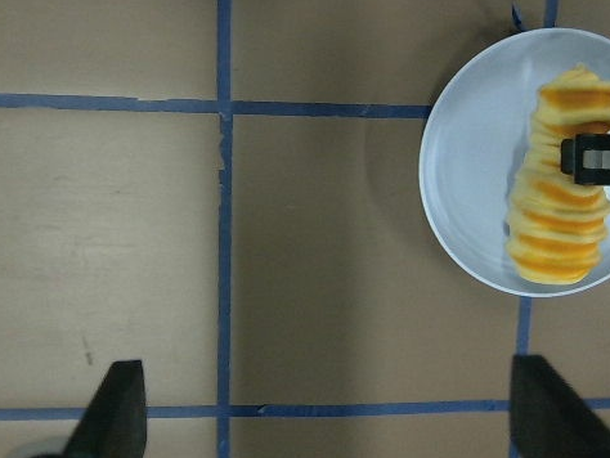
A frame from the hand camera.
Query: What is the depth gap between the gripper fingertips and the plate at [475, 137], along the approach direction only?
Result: 0.300 meters.
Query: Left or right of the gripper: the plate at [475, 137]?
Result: Right.
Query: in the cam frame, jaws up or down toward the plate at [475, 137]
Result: Up.
